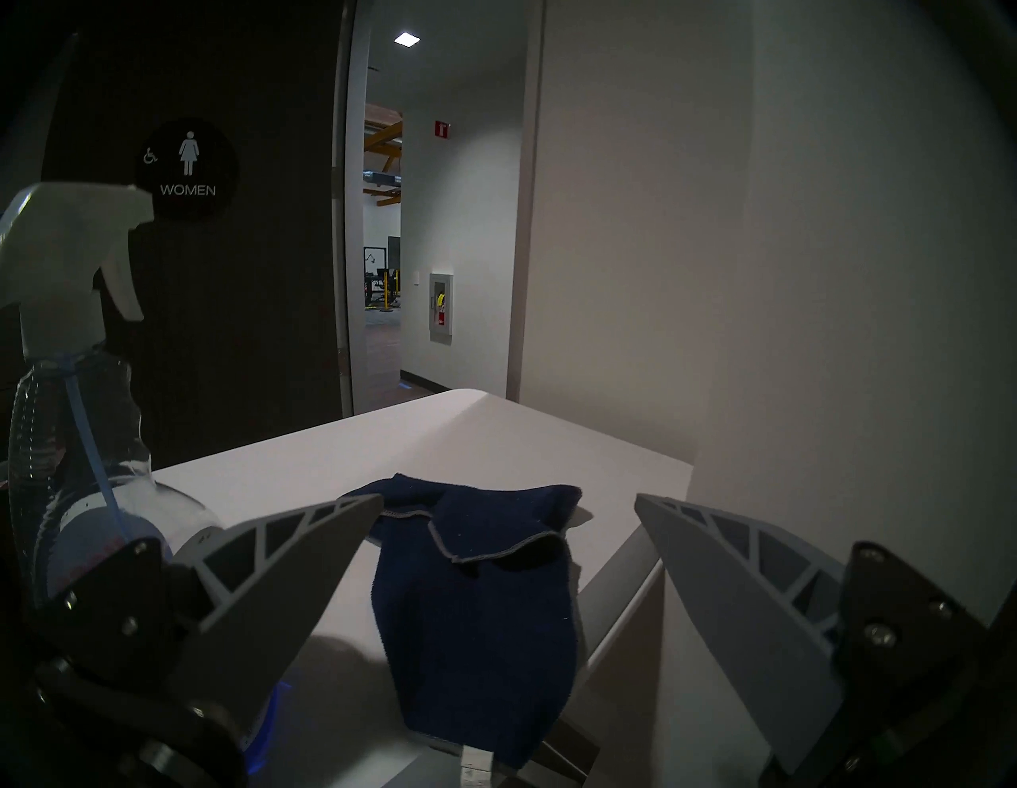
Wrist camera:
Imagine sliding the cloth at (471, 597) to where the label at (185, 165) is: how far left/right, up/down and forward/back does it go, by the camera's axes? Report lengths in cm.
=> left 85.4; up 76.7; forward 59.7
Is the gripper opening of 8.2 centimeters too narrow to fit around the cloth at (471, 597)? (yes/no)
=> Yes.
